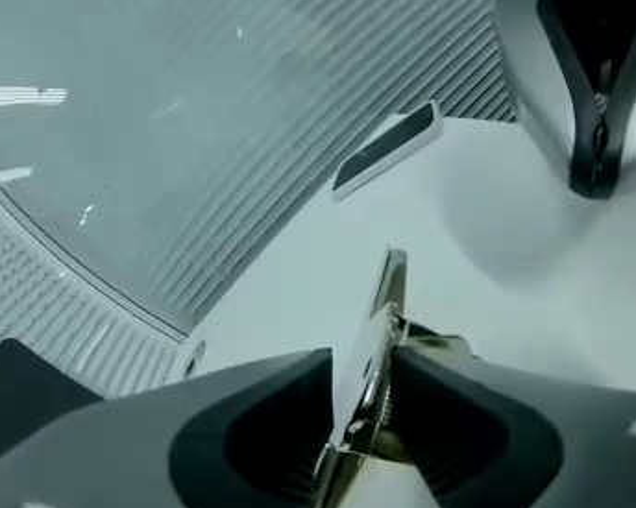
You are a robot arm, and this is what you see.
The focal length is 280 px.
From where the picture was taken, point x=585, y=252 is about 10 cm away.
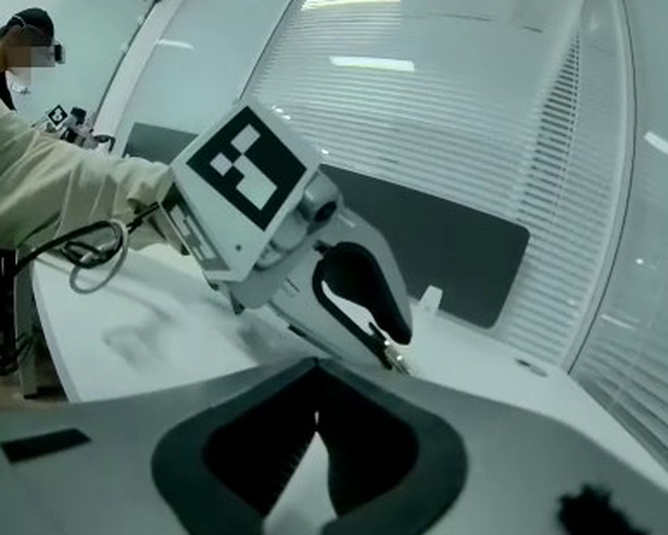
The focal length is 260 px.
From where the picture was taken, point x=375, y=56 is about 62 cm away.
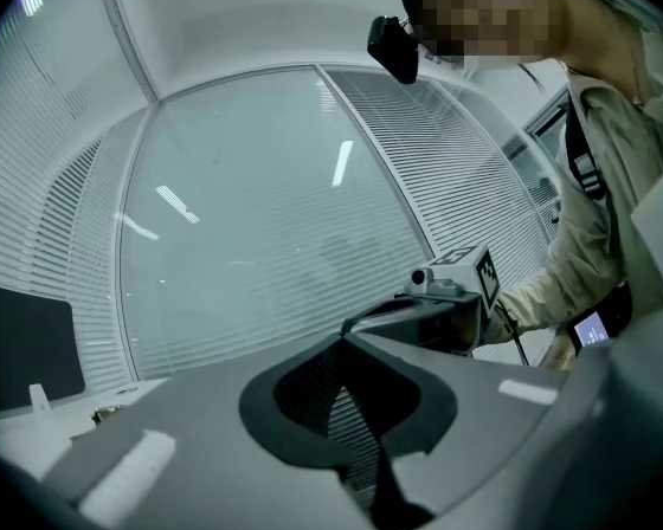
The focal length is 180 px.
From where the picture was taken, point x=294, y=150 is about 60 cm away.
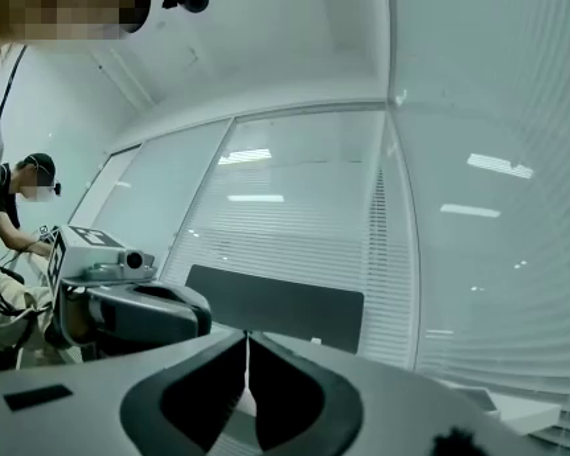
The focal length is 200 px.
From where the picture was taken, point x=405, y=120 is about 97 cm away.
